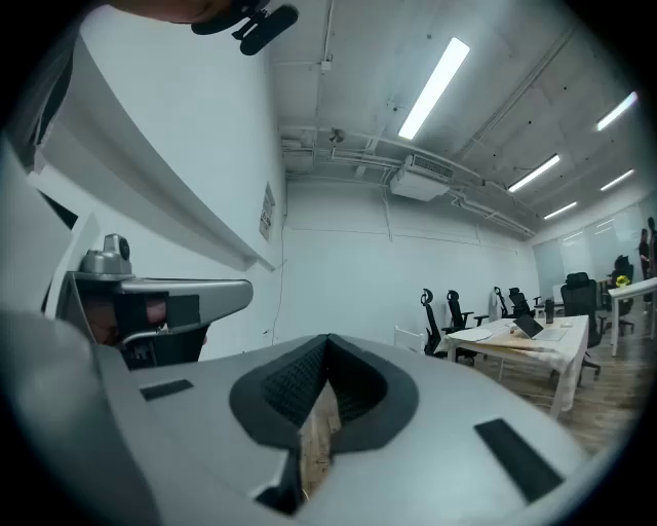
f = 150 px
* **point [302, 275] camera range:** 205.8 centimeters
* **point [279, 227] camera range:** 198.5 centimeters
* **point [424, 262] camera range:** 230.2 centimeters
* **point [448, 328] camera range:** 167.0 centimeters
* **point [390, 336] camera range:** 199.3 centimeters
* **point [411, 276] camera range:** 222.0 centimeters
